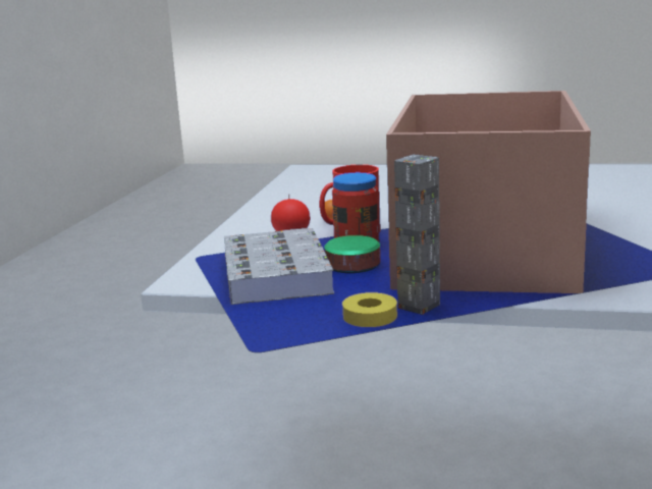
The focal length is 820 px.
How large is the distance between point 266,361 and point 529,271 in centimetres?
188.4

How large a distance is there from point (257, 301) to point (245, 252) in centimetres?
12.2

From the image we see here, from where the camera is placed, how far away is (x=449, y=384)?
2.660m

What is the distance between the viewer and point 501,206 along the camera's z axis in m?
1.089

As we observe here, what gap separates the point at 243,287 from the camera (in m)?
1.129

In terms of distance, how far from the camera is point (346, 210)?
4.261ft

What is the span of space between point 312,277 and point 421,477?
3.983 feet

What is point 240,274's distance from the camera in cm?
114.0

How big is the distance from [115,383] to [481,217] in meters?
1.987

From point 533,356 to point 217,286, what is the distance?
1.871 meters

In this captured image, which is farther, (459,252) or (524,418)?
(524,418)

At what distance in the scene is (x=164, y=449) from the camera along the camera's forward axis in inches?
93.31

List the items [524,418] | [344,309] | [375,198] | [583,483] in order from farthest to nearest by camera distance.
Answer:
[524,418] > [583,483] > [375,198] > [344,309]

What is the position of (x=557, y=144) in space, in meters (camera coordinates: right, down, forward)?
(0.296, -0.128, 1.051)

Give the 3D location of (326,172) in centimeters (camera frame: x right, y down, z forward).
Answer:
(0.1, -16.4, 188.3)

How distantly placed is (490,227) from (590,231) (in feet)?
1.112

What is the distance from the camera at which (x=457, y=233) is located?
1112 mm

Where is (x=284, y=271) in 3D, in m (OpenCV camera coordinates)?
(-0.057, 0.038, 1.143)

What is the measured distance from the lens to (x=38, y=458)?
2.357 meters

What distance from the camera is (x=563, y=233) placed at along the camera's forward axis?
1085 millimetres

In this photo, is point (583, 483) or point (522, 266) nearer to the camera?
point (522, 266)

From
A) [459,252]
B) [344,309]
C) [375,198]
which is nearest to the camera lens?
[344,309]
